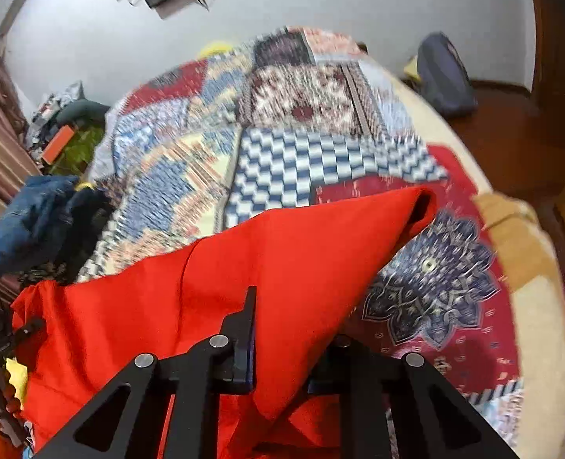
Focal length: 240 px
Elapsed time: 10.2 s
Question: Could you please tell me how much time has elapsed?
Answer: 10.2 seconds

Question: How far is the point at 327,349 from where the picture was taken? [m]
Answer: 0.075 metres

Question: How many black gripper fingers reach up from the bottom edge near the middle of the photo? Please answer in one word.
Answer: Two

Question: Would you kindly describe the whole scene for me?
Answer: A black gripper is working with a red cloth above a bed-like surface covered with a colourful patchwork of printed fabrics. Clothes and other items are piled on the left, and a dark grey object that looks like a bag sits in the background near a pale wall. A dark reddish-brown floor is visible on the right.

Question: I'm trying to tell which is farther from the camera, the point at 377,113 or the patchwork quilt located at 290,164.
Answer: the point at 377,113

Question: Depth reading at the point at 339,341? [m]
Answer: 0.077 metres

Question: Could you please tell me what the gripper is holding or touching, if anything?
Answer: The gripper is holding a piece of bright red fabric.

